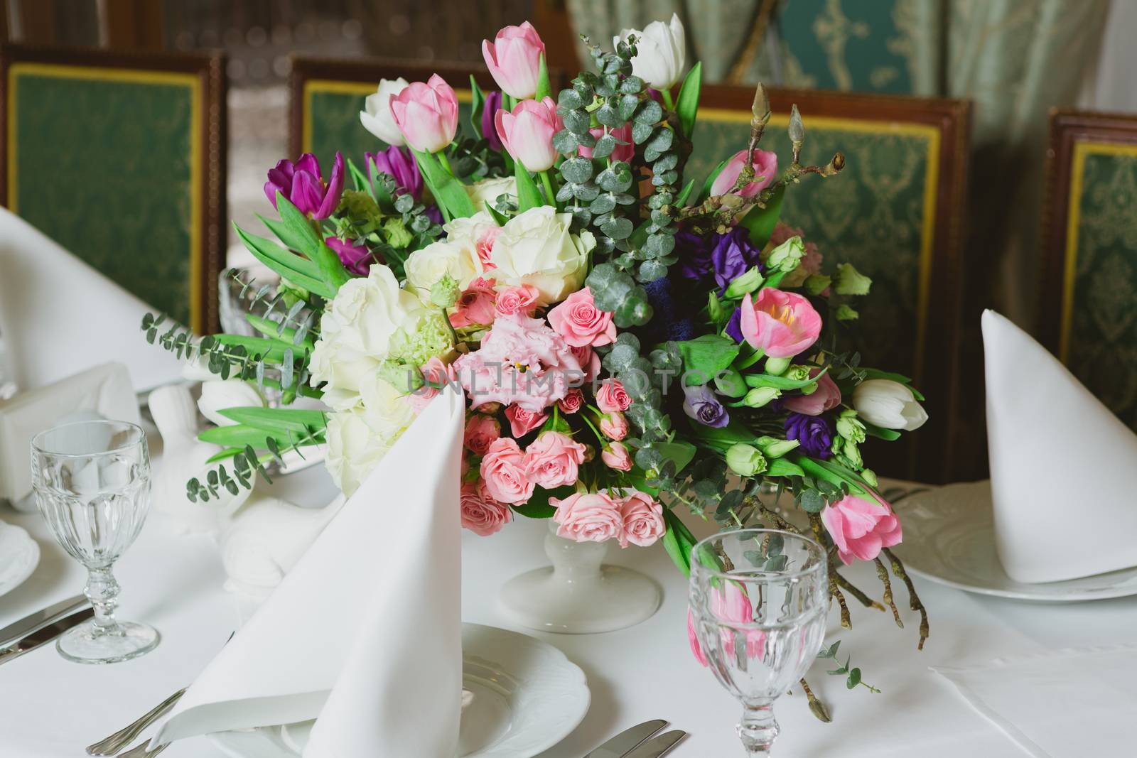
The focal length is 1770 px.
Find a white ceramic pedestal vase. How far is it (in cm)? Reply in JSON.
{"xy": [579, 591], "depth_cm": 114.8}
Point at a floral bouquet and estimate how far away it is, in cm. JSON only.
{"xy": [568, 312], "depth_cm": 100.6}
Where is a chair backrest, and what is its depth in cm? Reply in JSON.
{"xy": [875, 226], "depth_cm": 170.9}
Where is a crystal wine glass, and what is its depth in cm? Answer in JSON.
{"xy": [96, 524], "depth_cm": 108.4}
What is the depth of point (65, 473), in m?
1.074
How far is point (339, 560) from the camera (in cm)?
98.4
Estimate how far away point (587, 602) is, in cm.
113.9
